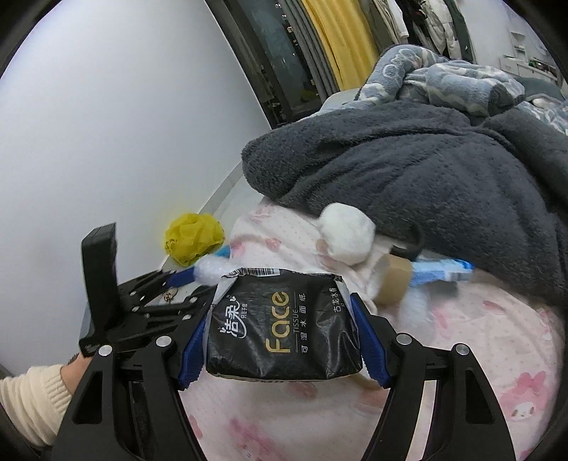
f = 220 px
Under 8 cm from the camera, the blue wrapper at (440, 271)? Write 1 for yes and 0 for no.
0
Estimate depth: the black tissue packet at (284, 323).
9.2 cm
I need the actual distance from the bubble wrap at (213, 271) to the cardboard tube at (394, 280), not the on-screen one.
18.7 cm
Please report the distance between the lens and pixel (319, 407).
13.5 cm
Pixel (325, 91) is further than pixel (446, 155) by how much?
134.8 cm
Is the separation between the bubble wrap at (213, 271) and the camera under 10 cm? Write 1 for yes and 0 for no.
0
